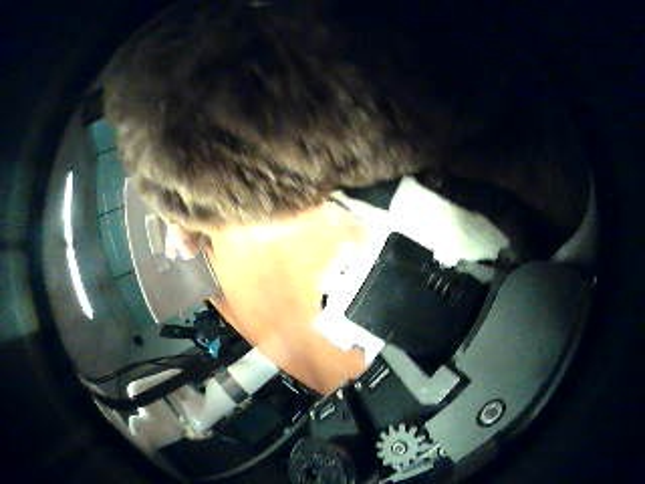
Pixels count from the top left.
Q1. Based on this photo, what's the distance between the spot at (x=323, y=277) and the spot at (x=273, y=251)? Report lengths in millimetres. Leave out the unit.
A1. 50

Q2. What is the true 3D distance from the spot at (x=349, y=366) to the spot at (x=289, y=249)? Report lengths in millimetres. Leave out the unit.
A2. 125

Q3. how much behind the spot at (x=349, y=366) is the spot at (x=295, y=364)
Report lengths in millimetres. Leave out the unit.
A3. 73

Q4. The spot at (x=295, y=364) is how far from the spot at (x=303, y=277)? Report lengths in millimetres. Leave out the unit.
A4. 183

Q5. Which object has the greater depth, the spot at (x=273, y=251) or the spot at (x=323, y=277)?
A5. spot at (x=273, y=251)

